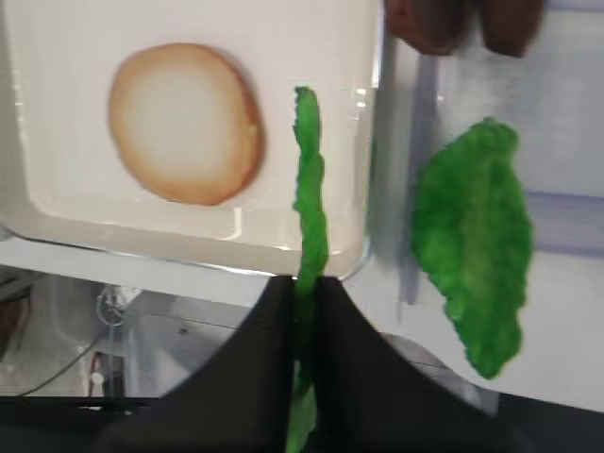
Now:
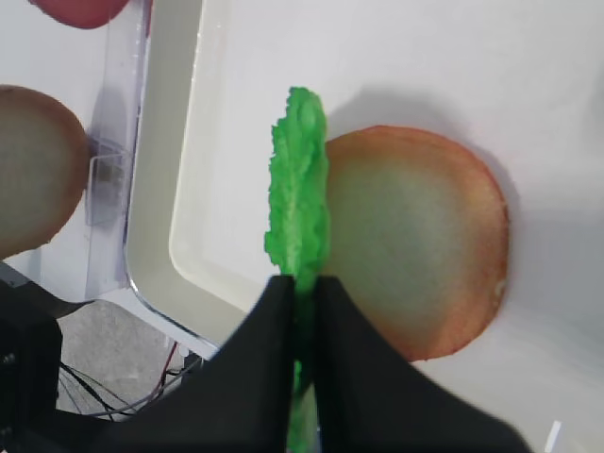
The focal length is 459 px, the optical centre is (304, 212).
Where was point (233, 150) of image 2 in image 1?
[64, 98]
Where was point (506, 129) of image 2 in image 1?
[238, 33]
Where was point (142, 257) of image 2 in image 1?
[7, 202]
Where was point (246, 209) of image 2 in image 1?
[86, 142]
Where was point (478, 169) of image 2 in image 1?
[224, 58]
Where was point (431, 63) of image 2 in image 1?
[183, 0]
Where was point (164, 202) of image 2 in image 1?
[17, 155]
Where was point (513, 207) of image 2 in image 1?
[256, 82]
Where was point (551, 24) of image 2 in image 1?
out of view
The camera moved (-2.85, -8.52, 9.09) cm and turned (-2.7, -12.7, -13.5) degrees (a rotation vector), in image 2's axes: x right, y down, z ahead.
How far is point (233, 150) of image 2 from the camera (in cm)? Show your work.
Match in image 1: (64, 98)
Lens distortion: small
Corrected for the turn = (64, 98) rotated by (2.7, 12.7, 13.5) degrees = (211, 46)
Parallax in y = 46 - 150 = -104 px
Pixels from centre = 46 - 212 = -166 px
Depth = (focal length × move down - pixels from centre × move ahead) / parallax = (459 × (-8.52) - (-166) × 9.09) / (-104) = (-3910.68 - (-1508.94)) / (-104) = -2401.74 / (-104) = 23.1 cm
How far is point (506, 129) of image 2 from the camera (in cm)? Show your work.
Match in image 1: (238, 33)
Lens distortion: small
Corrected for the turn = (238, 33) rotated by (2.7, 12.7, 13.5) degrees = (386, 8)
Parallax in y = 8 - 129 = -121 px
Pixels from centre = 8 - 212 = -204 px
Depth = (focal length × move down - pixels from centre × move ahead) / parallax = (459 × (-8.52) - (-204) × 9.09) / (-121) = (-3910.68 - (-1854.36)) / (-121) = -2056.32 / (-121) = 17.0 cm
